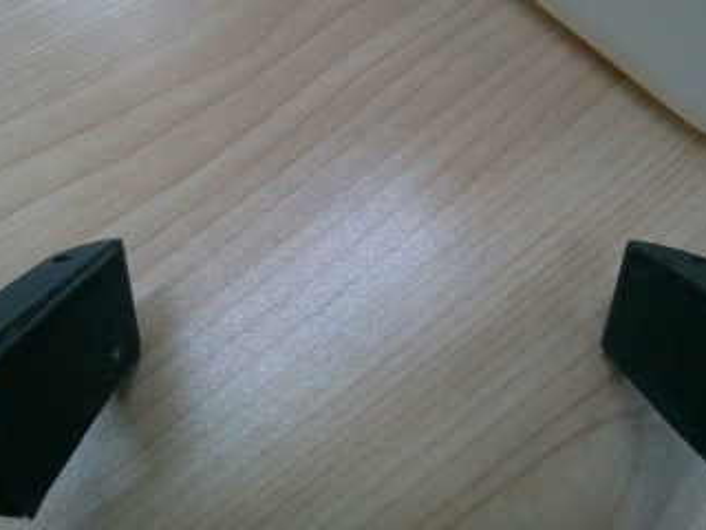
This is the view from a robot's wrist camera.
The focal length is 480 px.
In this photo, of the point at 689,332 and the point at 34,210, the more distant one is the point at 34,210.
The z-distance from the camera to the point at 170,356 is 3.9 in.
In this image, the depth of the point at 418,482 is roughly 3.7 in.
Of the point at 493,391 and the point at 689,168, the one nearer the lens is the point at 493,391.
Relative to the camera, the point at 329,268 sits at a depth of 4.3 in.
The estimated distance from the point at 329,268 to the point at 493,391 is 1.7 in.
